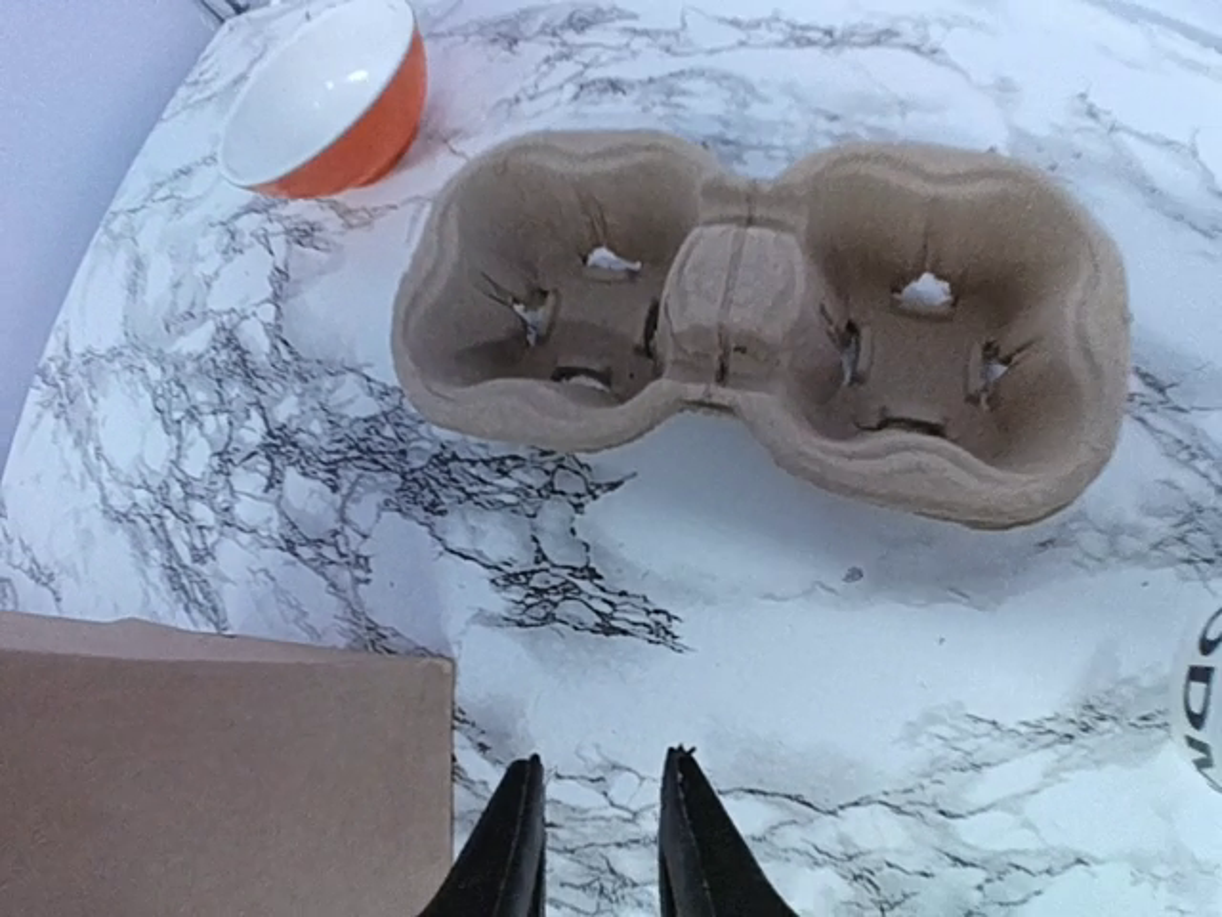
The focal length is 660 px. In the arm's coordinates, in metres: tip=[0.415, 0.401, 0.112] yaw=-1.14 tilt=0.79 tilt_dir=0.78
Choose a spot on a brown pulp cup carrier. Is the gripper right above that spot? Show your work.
Brown pulp cup carrier: pixel (764, 325)
Spot straight below the gripper: (712, 713)
Error right in the picture ≈ 0.027 m
Error up in the picture ≈ 0.099 m
Picture right, in the arm's axes = (cos(yaw), sin(yaw)) = (cos(-1.14), sin(-1.14)) = (0.418, -0.909)
Picture up, in the arm's axes = (-sin(yaw), cos(yaw)) = (0.909, 0.418)
Move = error right · picture right + error up · picture up = 0.027 · (0.418, -0.909) + 0.099 · (0.909, 0.418) = (0.101, 0.017) m
New position = tip + move = (0.415, 0.401) + (0.101, 0.017) = (0.516, 0.418) m
Distance to move = √(0.101² + 0.017²) = 0.102 m
Lined up (within 0.02 m)? 0.102 ≥ 0.02, so no
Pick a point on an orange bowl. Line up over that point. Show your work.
Orange bowl: pixel (325, 96)
Spot straight below the gripper: (712, 713)
Error right in the picture ≈ -0.173 m
Error up in the picture ≈ 0.285 m
Picture right, in the arm's axes = (cos(yaw), sin(yaw)) = (cos(-1.14), sin(-1.14)) = (0.418, -0.909)
Picture up, in the arm's axes = (-sin(yaw), cos(yaw)) = (0.909, 0.418)
Move = error right · picture right + error up · picture up = -0.173 · (0.418, -0.909) + 0.285 · (0.909, 0.418) = (0.187, 0.276) m
New position = tip + move = (0.415, 0.401) + (0.187, 0.276) = (0.602, 0.677) m
Distance to move = √(0.187² + 0.276²) = 0.333 m
Lined up before moving (within 0.02 m)? 0.333 ≥ 0.02, so no
